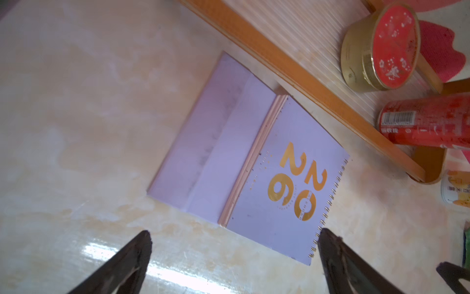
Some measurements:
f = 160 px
The span of the lilac calendar from edge to edge is 149 mm.
The picture puts the lilac calendar at a depth of 183 mm.
